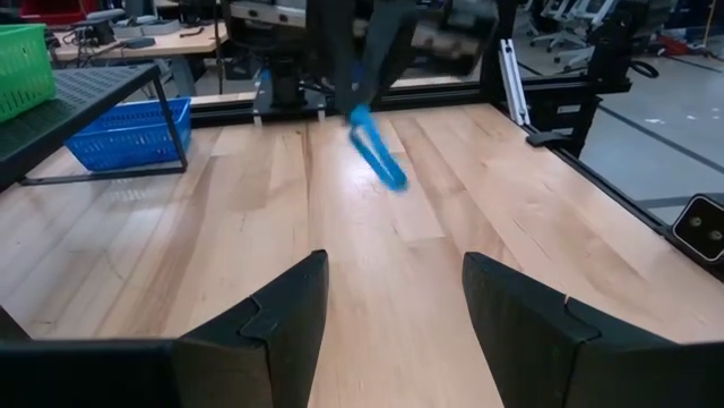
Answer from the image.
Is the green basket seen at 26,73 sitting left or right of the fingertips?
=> Left
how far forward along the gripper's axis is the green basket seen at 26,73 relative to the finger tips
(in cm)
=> 21.3cm
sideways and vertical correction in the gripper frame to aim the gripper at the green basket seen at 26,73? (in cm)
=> Left 28.3cm / up 5.7cm
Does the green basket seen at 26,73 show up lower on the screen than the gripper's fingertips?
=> No
